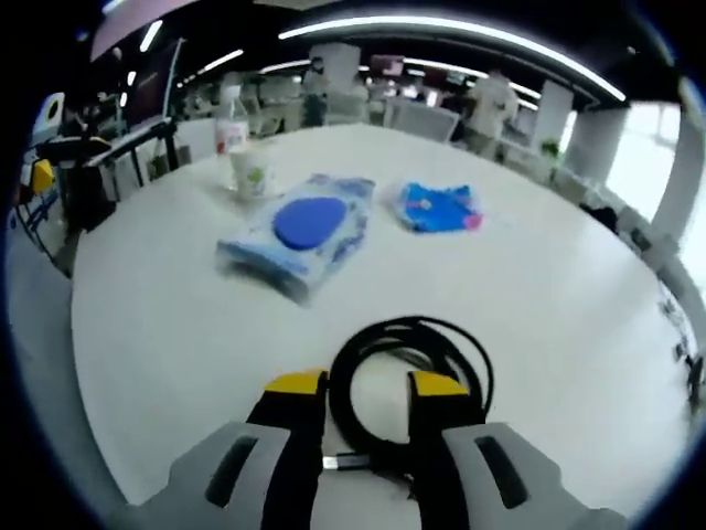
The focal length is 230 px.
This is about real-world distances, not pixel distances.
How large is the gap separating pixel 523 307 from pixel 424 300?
12.1cm

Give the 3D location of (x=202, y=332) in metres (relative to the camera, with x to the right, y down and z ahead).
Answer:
(-0.132, 0.052, 0.153)

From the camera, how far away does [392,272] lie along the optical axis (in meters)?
0.229

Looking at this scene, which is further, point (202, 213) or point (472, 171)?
point (472, 171)

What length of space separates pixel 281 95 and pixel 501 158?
14.779ft

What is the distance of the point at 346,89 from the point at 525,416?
346.8 centimetres

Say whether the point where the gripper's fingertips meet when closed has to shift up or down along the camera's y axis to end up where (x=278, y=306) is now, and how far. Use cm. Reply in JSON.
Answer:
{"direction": "up", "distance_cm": 2.4}

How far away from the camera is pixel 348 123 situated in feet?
8.622

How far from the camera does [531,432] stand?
0.113 m

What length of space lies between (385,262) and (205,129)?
2.096 m

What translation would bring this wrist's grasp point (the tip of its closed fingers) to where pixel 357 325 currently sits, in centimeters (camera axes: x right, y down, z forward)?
(-1.6, -1.1, 5.3)

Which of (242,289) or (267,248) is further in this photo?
(267,248)

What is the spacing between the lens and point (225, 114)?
25.5 centimetres

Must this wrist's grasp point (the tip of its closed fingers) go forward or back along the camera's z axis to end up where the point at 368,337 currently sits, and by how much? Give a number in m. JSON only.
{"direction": "forward", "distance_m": 0.036}

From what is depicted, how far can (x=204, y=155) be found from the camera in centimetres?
145.6

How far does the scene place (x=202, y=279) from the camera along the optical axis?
19.2cm

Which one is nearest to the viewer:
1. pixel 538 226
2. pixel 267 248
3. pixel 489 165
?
pixel 267 248

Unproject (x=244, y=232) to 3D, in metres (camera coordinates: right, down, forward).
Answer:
(-0.128, -0.039, 0.226)

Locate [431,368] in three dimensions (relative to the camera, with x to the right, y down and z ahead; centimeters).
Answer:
(5.0, 7.3, 15.7)

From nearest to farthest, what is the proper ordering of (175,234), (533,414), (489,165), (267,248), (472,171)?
(533,414) < (267,248) < (175,234) < (472,171) < (489,165)

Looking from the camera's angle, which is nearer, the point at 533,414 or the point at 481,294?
the point at 533,414

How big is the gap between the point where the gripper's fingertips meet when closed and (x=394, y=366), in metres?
0.034

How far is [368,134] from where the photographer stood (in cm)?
76.5

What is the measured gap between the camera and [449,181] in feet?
1.503

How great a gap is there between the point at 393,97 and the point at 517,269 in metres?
3.531

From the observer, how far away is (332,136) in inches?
26.85

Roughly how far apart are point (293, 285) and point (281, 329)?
3.8cm
